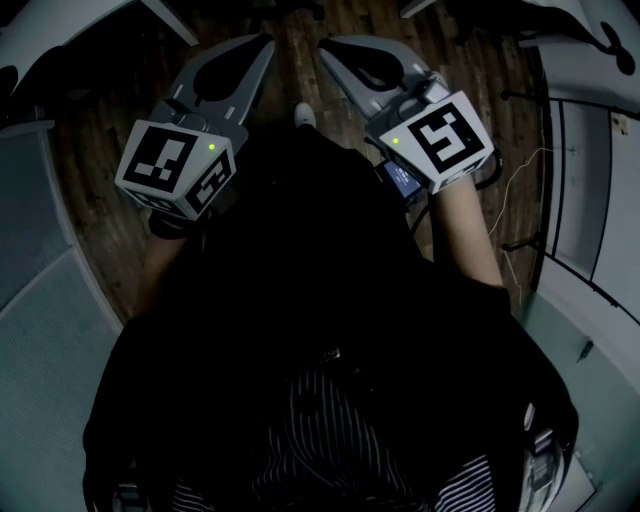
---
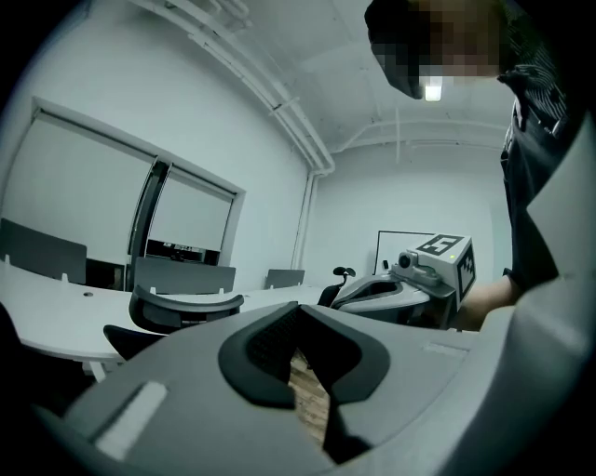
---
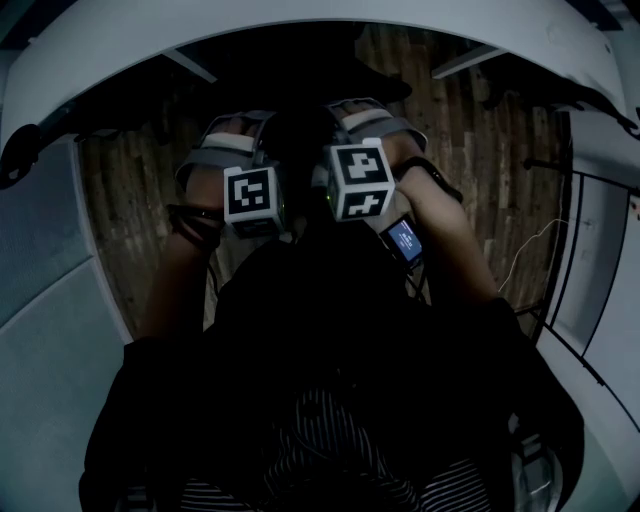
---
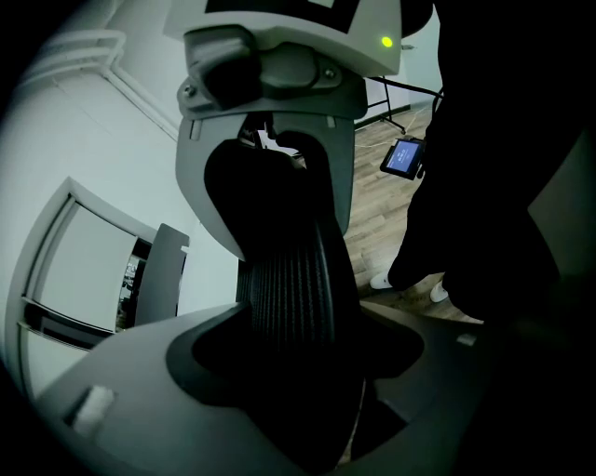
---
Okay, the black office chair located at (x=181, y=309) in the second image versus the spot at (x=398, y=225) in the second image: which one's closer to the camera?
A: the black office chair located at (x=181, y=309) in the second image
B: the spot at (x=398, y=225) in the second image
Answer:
A: the black office chair located at (x=181, y=309) in the second image
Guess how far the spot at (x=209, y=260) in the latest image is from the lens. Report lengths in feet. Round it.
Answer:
2 feet
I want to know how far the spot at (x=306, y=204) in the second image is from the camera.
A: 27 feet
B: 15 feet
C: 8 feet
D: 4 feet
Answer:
C: 8 feet
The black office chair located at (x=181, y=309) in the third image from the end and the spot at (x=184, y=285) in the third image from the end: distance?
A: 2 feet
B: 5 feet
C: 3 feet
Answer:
C: 3 feet
